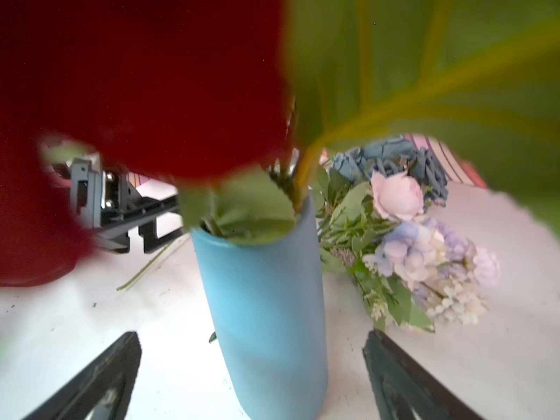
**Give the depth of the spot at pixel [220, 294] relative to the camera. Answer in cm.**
12.9 centimetres

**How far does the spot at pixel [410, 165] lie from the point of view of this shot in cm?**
37.2 centimetres

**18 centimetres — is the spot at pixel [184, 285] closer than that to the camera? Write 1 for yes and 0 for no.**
0

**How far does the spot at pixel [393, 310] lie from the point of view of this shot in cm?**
25.7 centimetres

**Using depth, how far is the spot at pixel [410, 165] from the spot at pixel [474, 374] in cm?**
24.2 centimetres

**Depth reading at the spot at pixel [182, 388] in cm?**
25.0 centimetres

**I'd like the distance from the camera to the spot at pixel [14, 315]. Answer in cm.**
33.4 centimetres

